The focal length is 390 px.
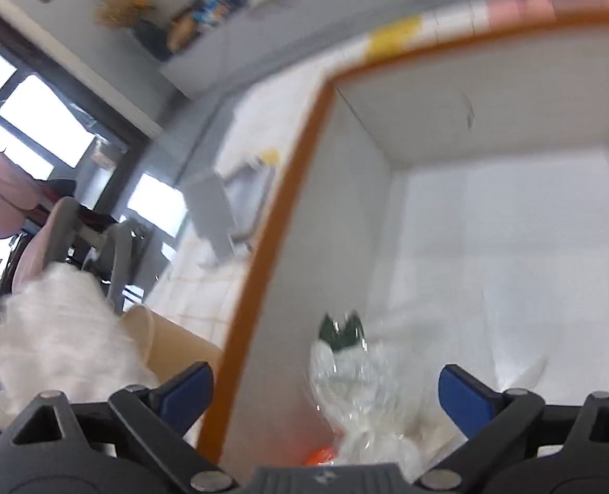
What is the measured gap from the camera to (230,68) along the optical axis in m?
1.984

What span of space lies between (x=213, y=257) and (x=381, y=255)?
21.2 centimetres

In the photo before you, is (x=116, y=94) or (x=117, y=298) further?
(x=116, y=94)

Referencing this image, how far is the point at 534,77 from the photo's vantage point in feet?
0.625

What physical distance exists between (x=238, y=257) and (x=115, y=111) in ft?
7.440

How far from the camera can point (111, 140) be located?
2275mm

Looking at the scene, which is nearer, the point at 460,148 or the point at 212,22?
the point at 460,148

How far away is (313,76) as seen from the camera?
0.516 m

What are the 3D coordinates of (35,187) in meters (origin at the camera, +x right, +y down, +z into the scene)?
(-1.022, -0.245, 1.217)

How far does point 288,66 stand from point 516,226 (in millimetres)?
1654

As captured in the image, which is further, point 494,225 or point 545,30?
point 494,225

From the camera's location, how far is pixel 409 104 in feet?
0.819

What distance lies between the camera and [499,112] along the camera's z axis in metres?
0.226

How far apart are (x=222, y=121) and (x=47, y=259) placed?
101.3cm

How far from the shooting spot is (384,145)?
297mm

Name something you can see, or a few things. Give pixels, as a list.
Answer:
- orange-rimmed white box (276, 242)

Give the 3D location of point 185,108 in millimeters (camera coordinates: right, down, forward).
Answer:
(-738, -861, 2241)

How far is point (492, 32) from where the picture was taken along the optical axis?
18.2 centimetres
